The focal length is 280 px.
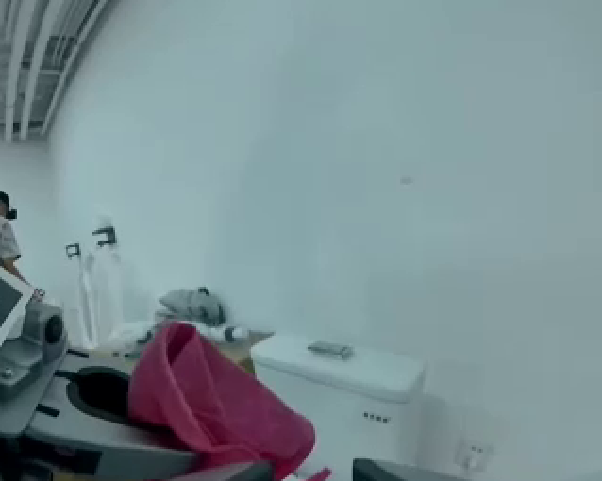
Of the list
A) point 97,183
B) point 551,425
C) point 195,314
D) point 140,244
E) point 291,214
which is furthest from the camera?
point 97,183

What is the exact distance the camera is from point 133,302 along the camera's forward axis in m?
1.540

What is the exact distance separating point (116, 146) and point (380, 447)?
180.0 cm

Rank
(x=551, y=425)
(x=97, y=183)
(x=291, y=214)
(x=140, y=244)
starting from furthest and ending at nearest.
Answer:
(x=97, y=183) → (x=140, y=244) → (x=291, y=214) → (x=551, y=425)

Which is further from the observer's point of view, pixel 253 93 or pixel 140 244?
pixel 140 244

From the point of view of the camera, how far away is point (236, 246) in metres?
0.908

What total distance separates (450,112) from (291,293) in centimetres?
57.6

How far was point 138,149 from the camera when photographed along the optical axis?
4.182ft

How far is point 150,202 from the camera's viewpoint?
4.095 ft

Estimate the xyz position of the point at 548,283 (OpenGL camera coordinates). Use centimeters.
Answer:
(45.0, -5.4, -41.8)

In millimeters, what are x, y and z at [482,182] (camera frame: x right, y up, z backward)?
(330, 122, -486)

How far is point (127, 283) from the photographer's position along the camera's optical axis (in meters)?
1.564

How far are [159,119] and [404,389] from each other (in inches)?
50.74

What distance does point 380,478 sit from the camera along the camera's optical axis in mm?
70

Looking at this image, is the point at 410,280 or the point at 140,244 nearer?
the point at 410,280

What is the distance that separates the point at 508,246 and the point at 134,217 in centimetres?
153.2

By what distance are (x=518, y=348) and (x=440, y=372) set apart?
177 millimetres

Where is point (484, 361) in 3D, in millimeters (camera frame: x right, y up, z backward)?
(385, -233, -490)

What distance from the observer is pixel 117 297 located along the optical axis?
1627 millimetres

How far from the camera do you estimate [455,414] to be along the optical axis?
0.520 m

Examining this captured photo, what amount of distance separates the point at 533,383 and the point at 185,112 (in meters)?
1.297

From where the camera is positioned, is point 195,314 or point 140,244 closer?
point 195,314

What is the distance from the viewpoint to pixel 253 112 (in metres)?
0.806
